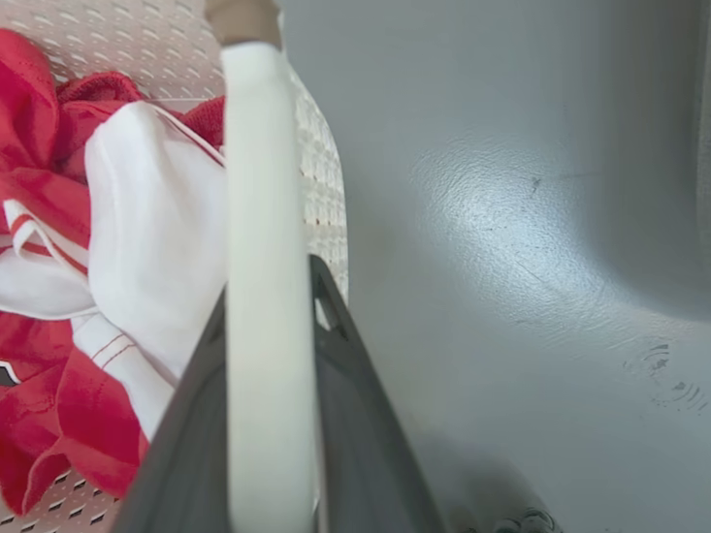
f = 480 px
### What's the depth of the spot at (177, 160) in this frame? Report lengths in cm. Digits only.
13.1

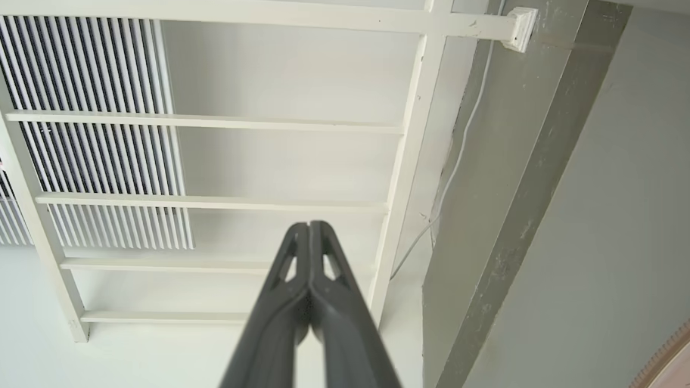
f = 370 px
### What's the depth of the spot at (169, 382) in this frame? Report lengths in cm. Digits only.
96.6

